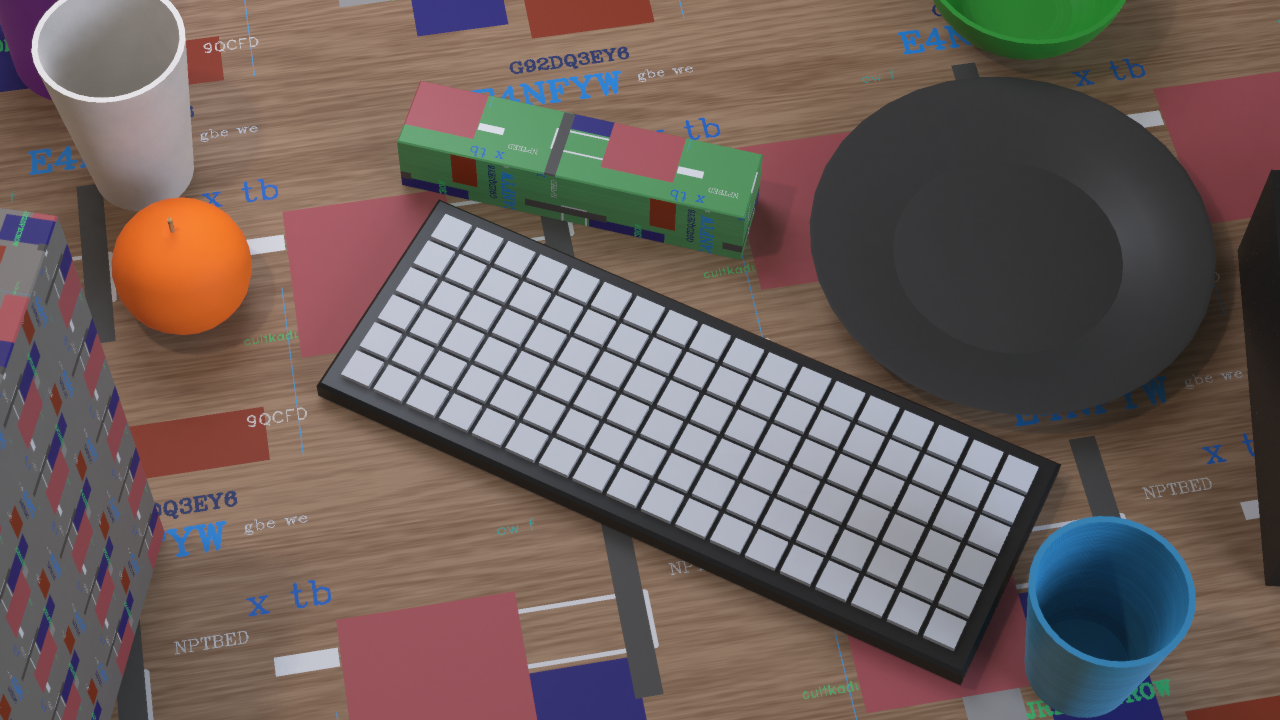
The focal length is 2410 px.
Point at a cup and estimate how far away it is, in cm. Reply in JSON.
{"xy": [1103, 613], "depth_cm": 117.3}
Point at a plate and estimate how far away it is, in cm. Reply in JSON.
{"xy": [1012, 245], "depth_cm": 129.4}
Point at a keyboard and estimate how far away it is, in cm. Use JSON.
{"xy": [696, 438], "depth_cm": 121.6}
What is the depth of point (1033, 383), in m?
1.240
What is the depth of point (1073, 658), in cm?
108.7
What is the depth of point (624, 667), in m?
1.169
